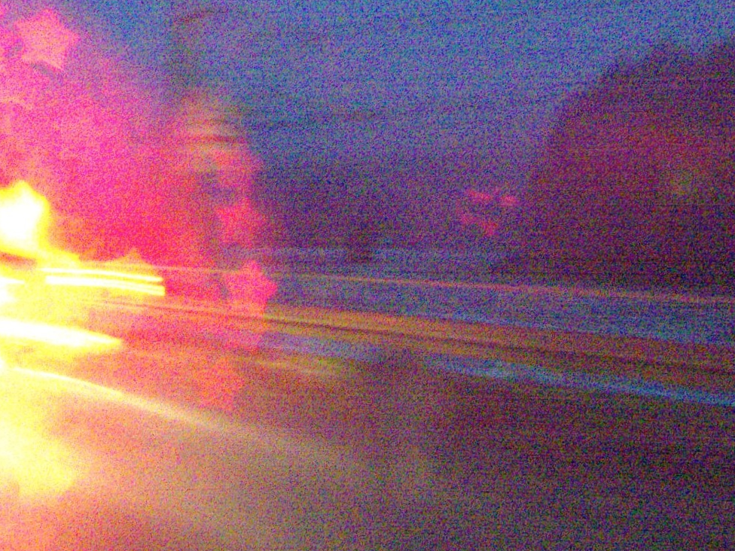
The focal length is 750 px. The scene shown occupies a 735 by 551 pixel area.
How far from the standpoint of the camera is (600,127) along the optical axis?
63.1m

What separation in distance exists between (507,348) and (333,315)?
17.8m

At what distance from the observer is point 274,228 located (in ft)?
29.2

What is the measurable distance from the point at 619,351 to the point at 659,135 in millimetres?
37348

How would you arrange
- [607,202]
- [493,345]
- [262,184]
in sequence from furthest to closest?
[607,202] → [493,345] → [262,184]

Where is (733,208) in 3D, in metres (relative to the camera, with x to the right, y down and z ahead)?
(21.75, -4.05, 47.99)

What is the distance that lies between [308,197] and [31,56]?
5924mm

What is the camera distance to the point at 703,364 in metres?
22.2

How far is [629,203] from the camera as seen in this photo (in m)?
54.1

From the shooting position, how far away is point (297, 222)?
885 centimetres

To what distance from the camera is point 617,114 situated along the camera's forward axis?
63.5 metres

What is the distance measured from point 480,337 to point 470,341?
17.0 inches

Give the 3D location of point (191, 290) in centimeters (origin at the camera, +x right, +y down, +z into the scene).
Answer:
(-123, 10, 514)

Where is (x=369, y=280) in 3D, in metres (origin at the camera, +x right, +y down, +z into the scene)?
(0.00, 0.04, 8.52)

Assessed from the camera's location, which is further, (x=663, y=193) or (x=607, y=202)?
(x=607, y=202)

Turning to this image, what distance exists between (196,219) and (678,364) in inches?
627

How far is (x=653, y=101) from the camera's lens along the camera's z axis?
5654 cm

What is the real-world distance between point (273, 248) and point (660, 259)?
55.3 m

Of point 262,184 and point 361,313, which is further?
point 262,184

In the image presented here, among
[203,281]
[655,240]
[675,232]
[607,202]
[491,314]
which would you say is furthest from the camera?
[607,202]

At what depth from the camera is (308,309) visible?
7399 mm

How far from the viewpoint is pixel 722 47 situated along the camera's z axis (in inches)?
1950

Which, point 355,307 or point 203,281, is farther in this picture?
point 355,307
